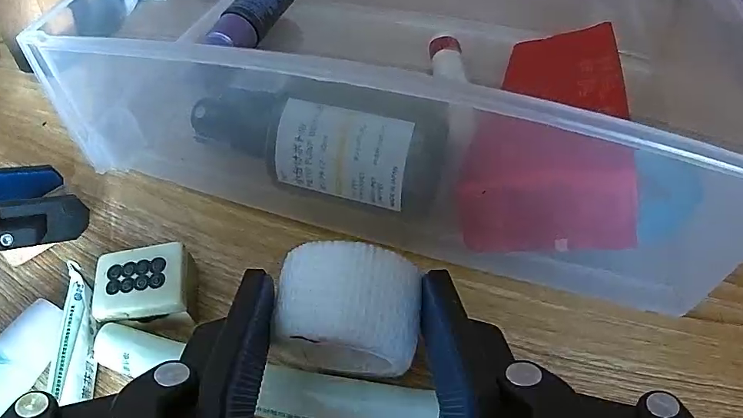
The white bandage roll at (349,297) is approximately 0.034 m in width.
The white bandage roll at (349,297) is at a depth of 0.104 m.
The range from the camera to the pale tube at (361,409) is 0.110 m.
